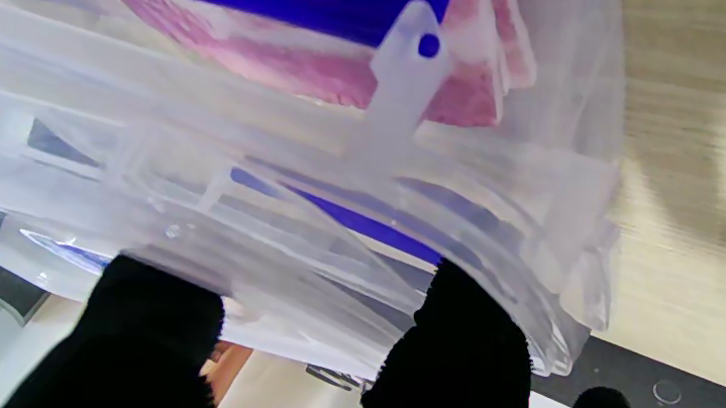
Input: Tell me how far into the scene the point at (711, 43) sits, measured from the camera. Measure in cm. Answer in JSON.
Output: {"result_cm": 10.8}
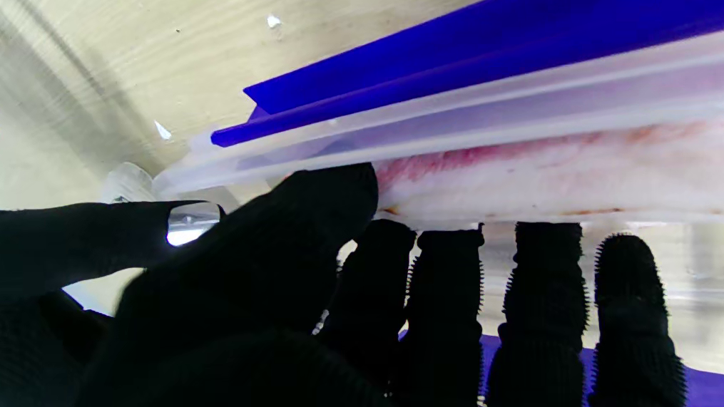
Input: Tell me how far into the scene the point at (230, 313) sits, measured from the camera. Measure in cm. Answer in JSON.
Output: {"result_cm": 6.4}
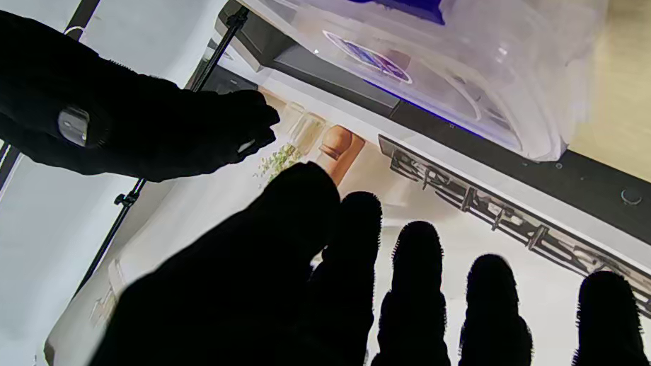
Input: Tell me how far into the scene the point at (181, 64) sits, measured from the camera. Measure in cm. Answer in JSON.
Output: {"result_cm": 130.6}
